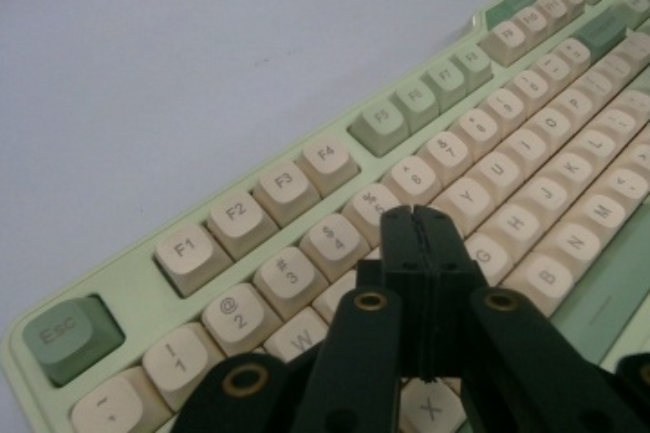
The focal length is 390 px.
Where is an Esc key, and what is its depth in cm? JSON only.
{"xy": [69, 331], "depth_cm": 10.6}
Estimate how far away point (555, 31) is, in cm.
20.2
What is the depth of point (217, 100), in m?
0.212
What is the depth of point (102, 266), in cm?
12.5
